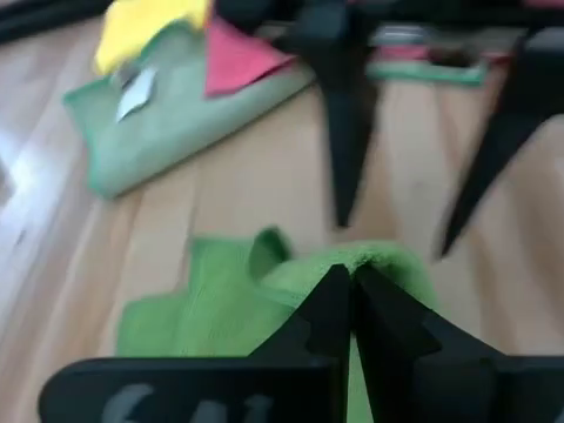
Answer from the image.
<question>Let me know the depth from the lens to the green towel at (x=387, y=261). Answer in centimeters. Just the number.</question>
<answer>11.8</answer>
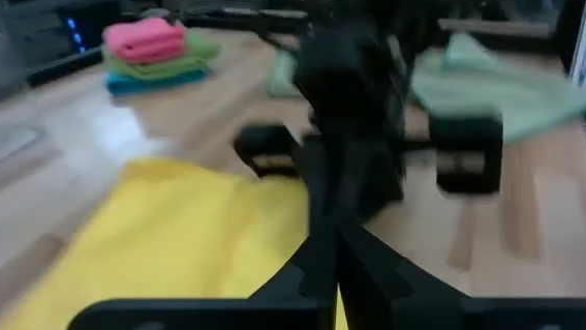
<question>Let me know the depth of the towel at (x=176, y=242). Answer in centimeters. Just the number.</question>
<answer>24.7</answer>
